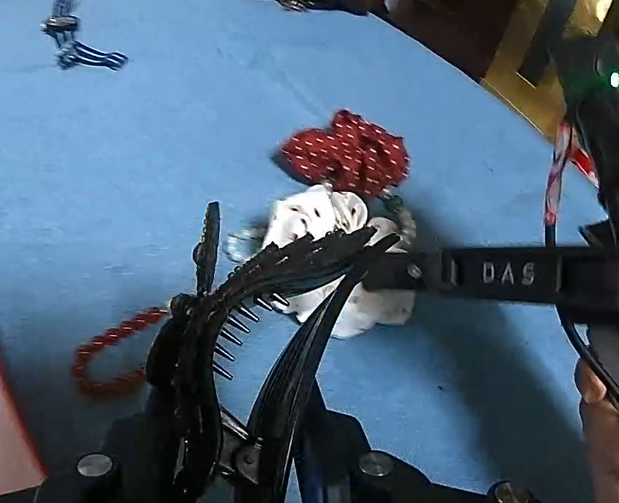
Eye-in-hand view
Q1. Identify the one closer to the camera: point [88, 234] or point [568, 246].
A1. point [568, 246]

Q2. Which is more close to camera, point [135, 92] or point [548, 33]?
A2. point [135, 92]

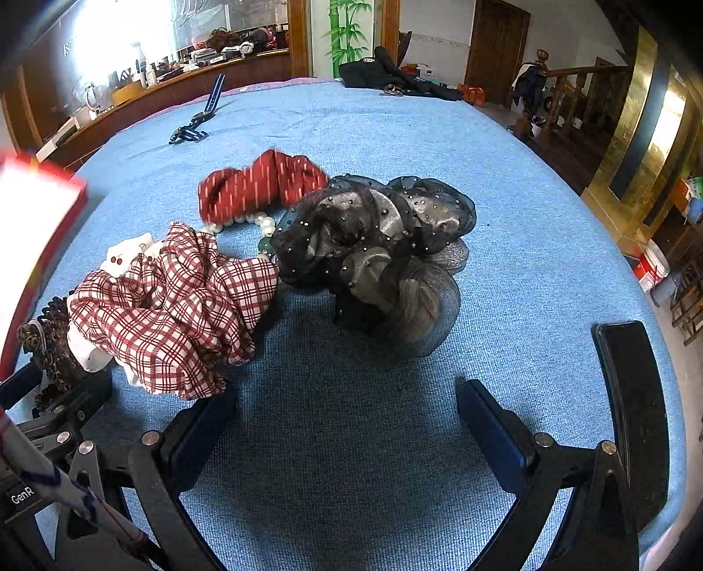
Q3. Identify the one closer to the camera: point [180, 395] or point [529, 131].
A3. point [180, 395]

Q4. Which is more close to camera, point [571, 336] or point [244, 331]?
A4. point [244, 331]

